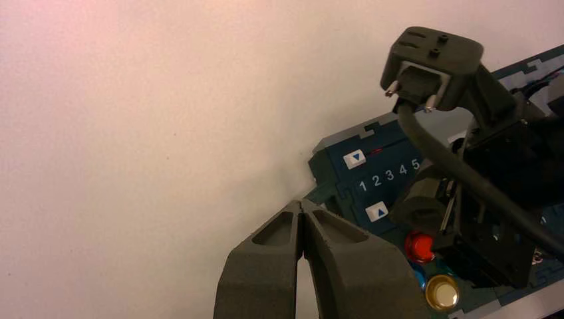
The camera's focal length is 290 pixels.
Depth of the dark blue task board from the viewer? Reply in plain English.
Approximately 11.5 inches.
